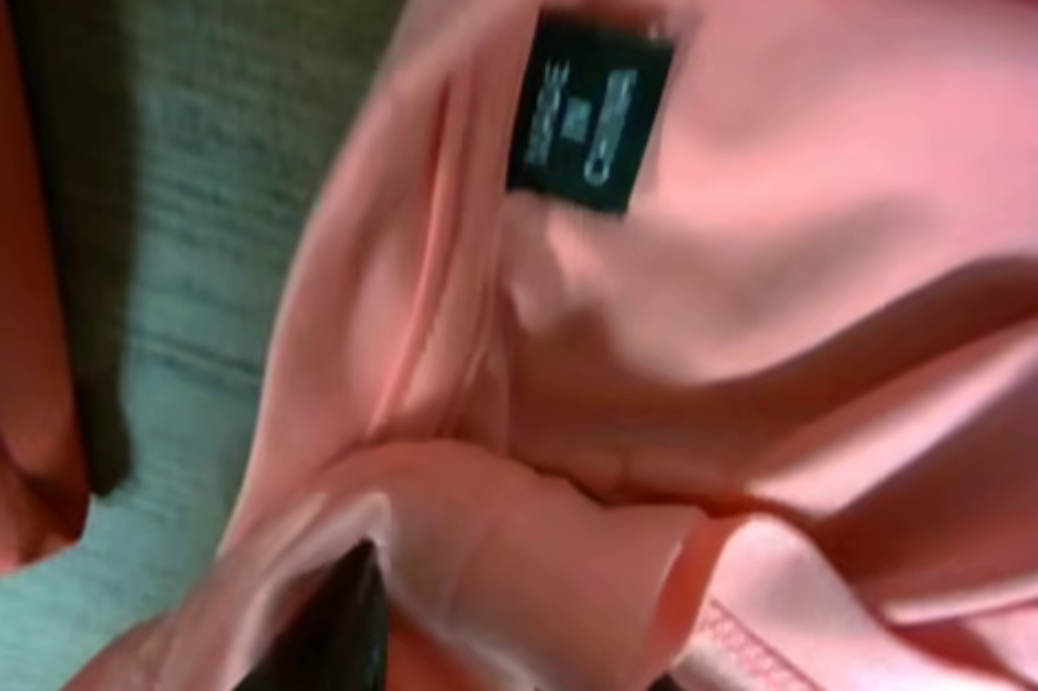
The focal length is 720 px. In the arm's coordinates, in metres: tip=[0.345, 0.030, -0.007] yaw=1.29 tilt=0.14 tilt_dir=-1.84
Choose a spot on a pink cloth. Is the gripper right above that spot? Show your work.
Pink cloth: at (733, 436)
Where the gripper would land: (457, 580)
Gap right in the image: about 0.032 m
Gap up in the image: about 0.026 m
Image right, in the arm's axes = (cos(yaw), sin(yaw)) = (cos(1.29), sin(1.29)) = (0.277, 0.961)
Image up, in the arm's axes = (-sin(yaw), cos(yaw)) = (-0.961, 0.277)
Move = gap right * image right + gap up * image up = 0.032 * (0.277, 0.961) + 0.026 * (-0.961, 0.277) = (-0.016, 0.038) m
Goal = tip + move = (0.345, 0.030) + (-0.016, 0.038) = (0.329, 0.068) m
Distance to move = sqrt((-0.016)^2 + 0.038^2) = 0.041 m
Lined up (within 0.02 m)? 0.041 >= 0.02, so no
